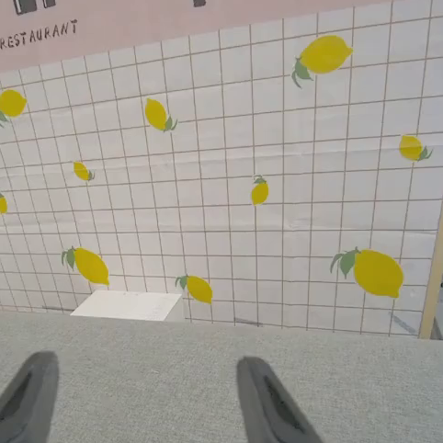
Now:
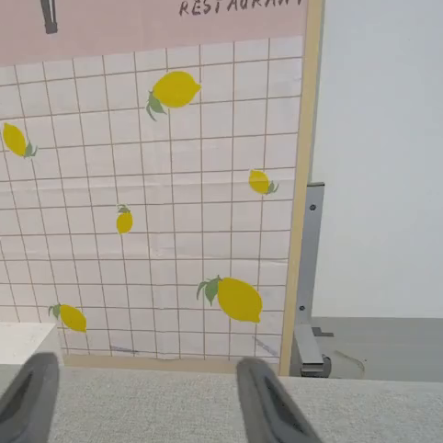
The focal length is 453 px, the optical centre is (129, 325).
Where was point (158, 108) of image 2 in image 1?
[304, 75]
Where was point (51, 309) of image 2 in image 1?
[179, 280]
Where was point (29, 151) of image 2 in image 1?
[169, 125]
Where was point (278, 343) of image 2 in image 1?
[418, 320]
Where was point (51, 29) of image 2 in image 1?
[200, 3]
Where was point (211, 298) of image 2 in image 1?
[346, 271]
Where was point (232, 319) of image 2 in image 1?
[368, 293]
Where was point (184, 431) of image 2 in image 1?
[368, 377]
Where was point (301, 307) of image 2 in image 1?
out of view
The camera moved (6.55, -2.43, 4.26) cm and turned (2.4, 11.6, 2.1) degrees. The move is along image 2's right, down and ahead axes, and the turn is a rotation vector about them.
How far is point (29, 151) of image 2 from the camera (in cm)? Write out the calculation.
Match in image 1: (169, 125)
Lens distortion: small
With the camera's turn undone = (169, 125) rotated by (-2.4, -11.6, -2.1) degrees = (70, 147)
Parallax in x = 70 - 29 = 41 px
Pixels from centre = 70 - 129 = -59 px
Depth = (focal length · move right - pixels from centre · move ahead) / parallax = (453 · 6.55 - (-59) · 4.26) / 41 = (2967.15 - (-251.34)) / 41 = 3218.49 / 41 = 78.5 cm
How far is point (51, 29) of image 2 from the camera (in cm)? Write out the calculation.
Match in image 1: (200, 3)
Lens distortion: too large to triangulate
Depth ≈ 68.5 cm
